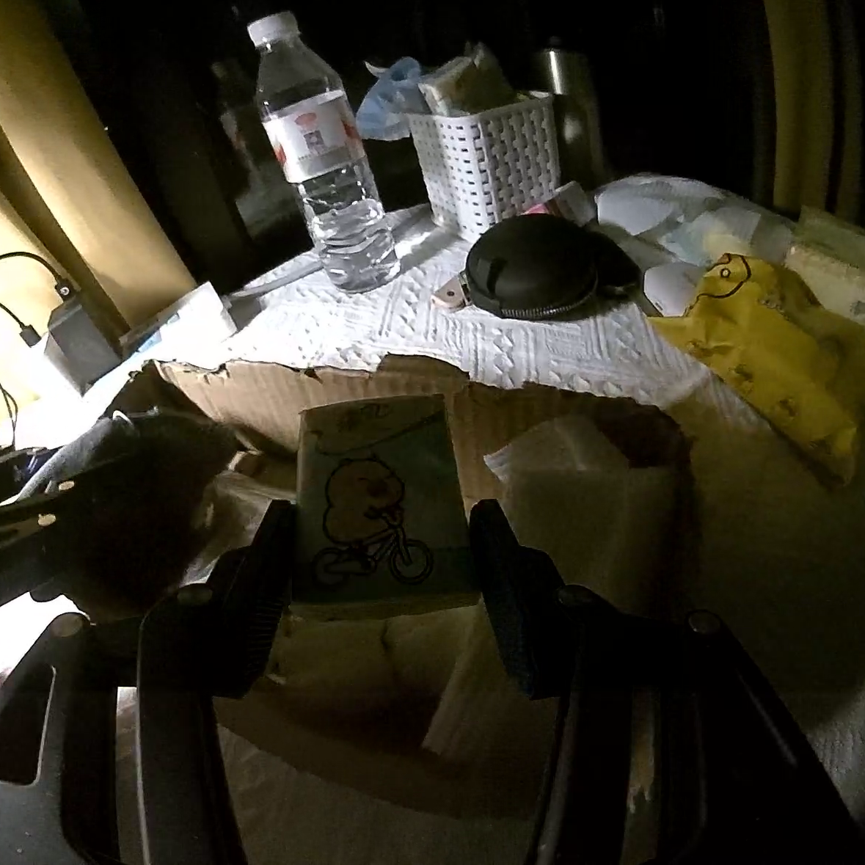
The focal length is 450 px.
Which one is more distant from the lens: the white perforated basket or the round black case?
the white perforated basket
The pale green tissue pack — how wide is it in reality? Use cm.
around 4.3 cm
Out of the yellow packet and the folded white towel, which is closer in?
the folded white towel
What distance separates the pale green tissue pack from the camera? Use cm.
around 11.2 cm
